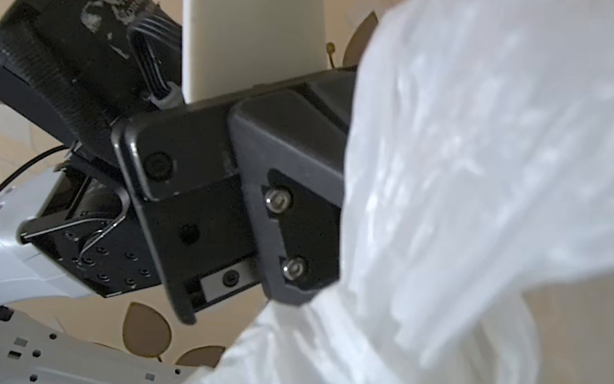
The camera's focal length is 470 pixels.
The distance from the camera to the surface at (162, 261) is 153 mm.
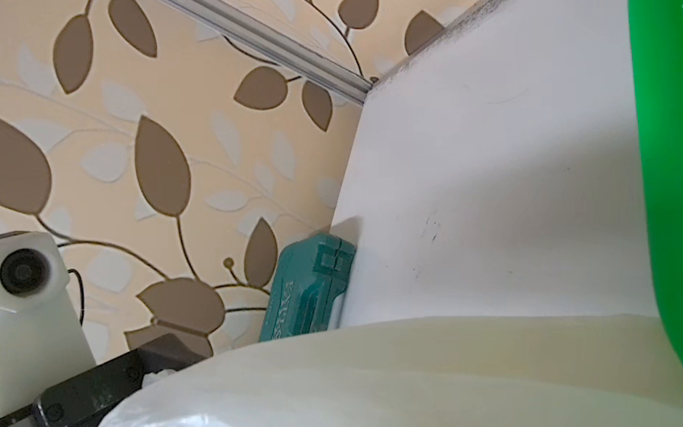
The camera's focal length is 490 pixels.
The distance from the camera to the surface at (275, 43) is 856 mm.
